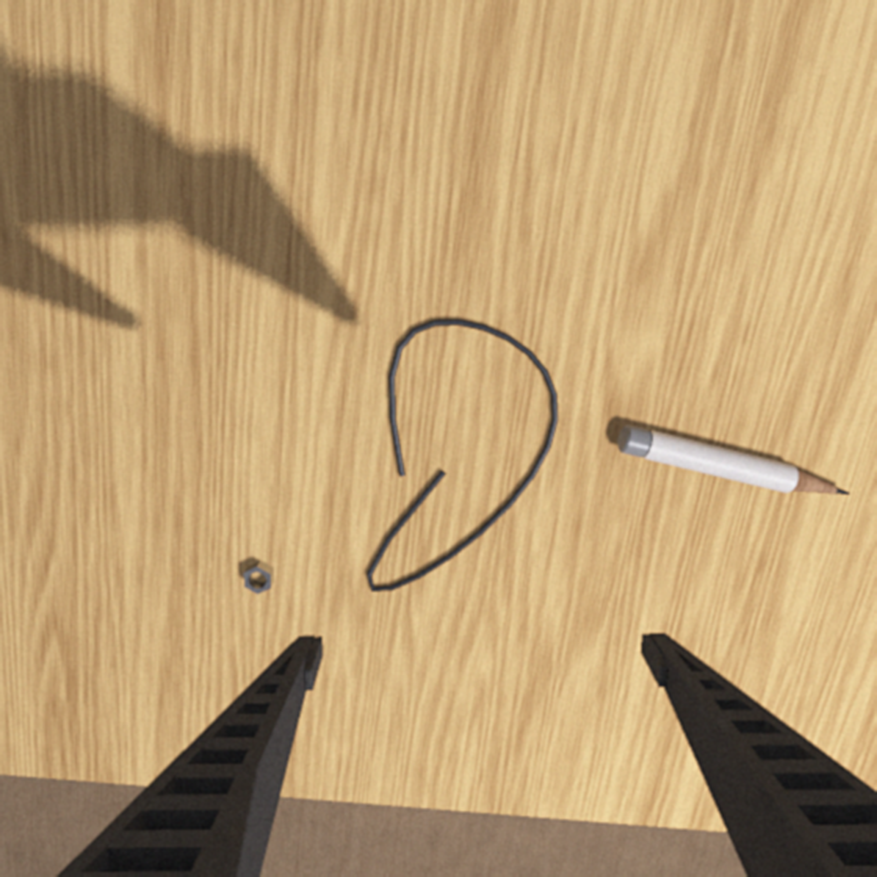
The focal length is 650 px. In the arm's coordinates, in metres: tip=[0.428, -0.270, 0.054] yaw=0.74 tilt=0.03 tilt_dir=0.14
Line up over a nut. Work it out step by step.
Nut: pixel (257, 584)
Spot straight below the gripper: (452, 458)
Offset right in the picture ≈ -0.095 m
Offset up in the picture ≈ -0.062 m
Picture right, in the arm's axes = (cos(yaw), sin(yaw)) = (cos(0.74), sin(0.74)) = (0.738, 0.674)
Picture up, in the arm's axes = (-sin(yaw), cos(yaw)) = (-0.674, 0.738)
Move = offset right × picture right + offset up × picture up = -0.095 × (0.738, 0.674) + (-0.062) × (-0.674, 0.738) = (-0.028, -0.110) m
New position = tip + move = (0.428, -0.270) + (-0.028, -0.110) = (0.400, -0.380) m
Length of the move = √((-0.028)² + (-0.110)²) = 0.114 m
Lined up before moving (within 0.02 m)? 0.114 ≥ 0.02, so no
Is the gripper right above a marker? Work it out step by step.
Marker: pixel (719, 462)
Spot straight below the gripper: (452, 458)
Offset right in the picture ≈ 0.120 m
Offset up in the picture ≈ -0.001 m
Picture right, in the arm's axes = (cos(yaw), sin(yaw)) = (cos(0.74), sin(0.74)) = (0.738, 0.674)
Picture up, in the arm's axes = (-sin(yaw), cos(yaw)) = (-0.674, 0.738)
Move = offset right × picture right + offset up × picture up = 0.120 × (0.738, 0.674) + (-0.001) × (-0.674, 0.738) = (0.089, 0.080) m
New position = tip + move = (0.428, -0.270) + (0.089, 0.080) = (0.517, -0.190) m
Length of the move = √(0.089² + 0.080²) = 0.120 m
Lined up (within 0.02 m)? 0.120 ≥ 0.02, so no
